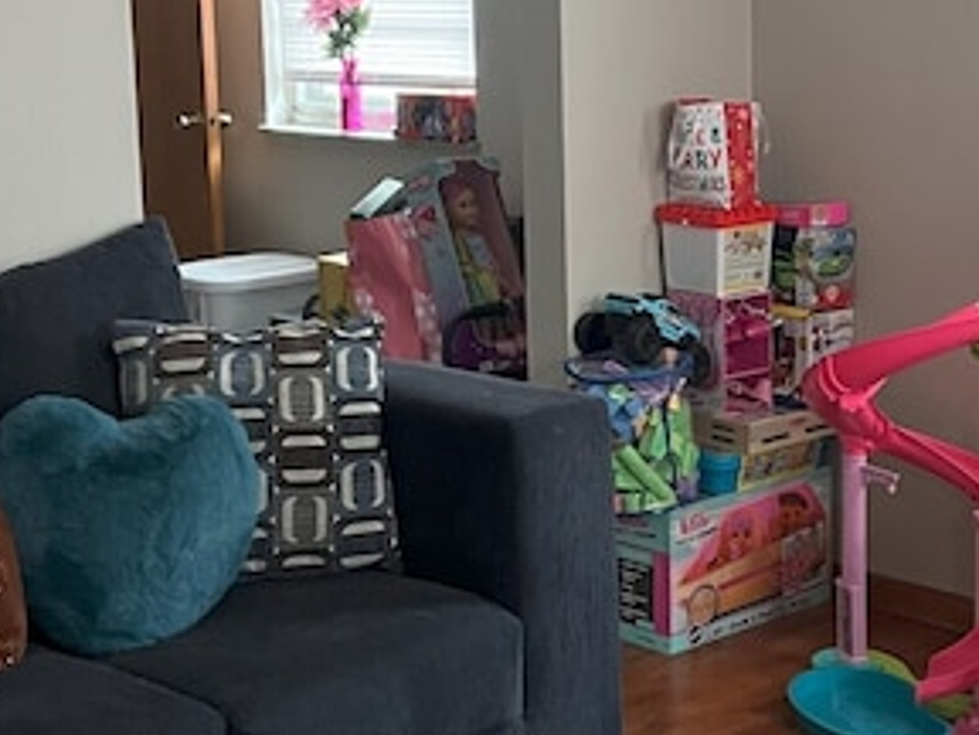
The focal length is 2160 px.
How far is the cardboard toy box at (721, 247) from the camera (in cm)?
439.1
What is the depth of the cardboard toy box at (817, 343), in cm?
445.7
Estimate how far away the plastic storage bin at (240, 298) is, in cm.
543.4
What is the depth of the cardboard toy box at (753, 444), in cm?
436.3
